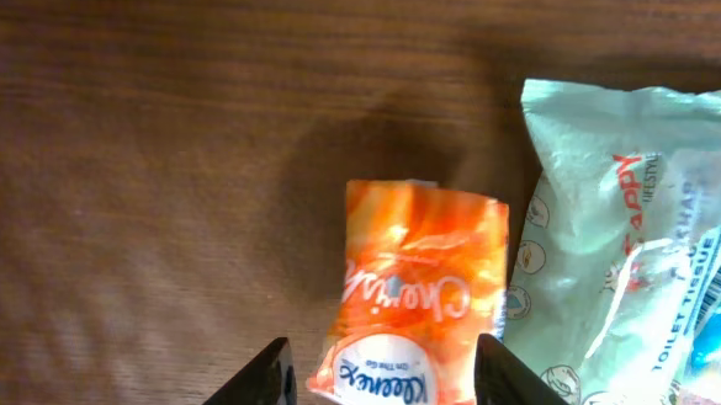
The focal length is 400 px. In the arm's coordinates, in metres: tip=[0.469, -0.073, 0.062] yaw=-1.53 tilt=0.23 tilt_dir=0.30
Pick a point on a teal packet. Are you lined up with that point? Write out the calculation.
Teal packet: pixel (650, 152)
Where the gripper would land: (386, 332)
Error right in the image ≈ 0.071 m
Error up in the image ≈ 0.048 m
Image right, in the arm's axes = (cos(yaw), sin(yaw)) = (cos(-1.53), sin(-1.53)) = (0.041, -0.999)
Image up, in the arm's axes = (-sin(yaw), cos(yaw)) = (0.999, 0.041)
Move = error right * image right + error up * image up = 0.071 * (0.041, -0.999) + 0.048 * (0.999, 0.041) = (0.051, -0.069) m
New position = tip + move = (0.469, -0.073) + (0.051, -0.069) = (0.520, -0.142) m
Distance to move = sqrt(0.051^2 + (-0.069)^2) = 0.086 m
Lined up (within 0.02 m)? 0.086 >= 0.02, so no
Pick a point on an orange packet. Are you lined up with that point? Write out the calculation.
Orange packet: pixel (425, 276)
Where the gripper would land: (386, 332)
Error right in the image ≈ 0.011 m
Error up in the image ≈ 0.014 m
Image right, in the arm's axes = (cos(yaw), sin(yaw)) = (cos(-1.53), sin(-1.53)) = (0.041, -0.999)
Image up, in the arm's axes = (-sin(yaw), cos(yaw)) = (0.999, 0.041)
Move = error right * image right + error up * image up = 0.011 * (0.041, -0.999) + 0.014 * (0.999, 0.041) = (0.014, -0.010) m
New position = tip + move = (0.469, -0.073) + (0.014, -0.010) = (0.483, -0.083) m
Distance to move = sqrt(0.014^2 + (-0.010)^2) = 0.017 m
Lined up (within 0.02 m)? 0.017 < 0.02, so yes
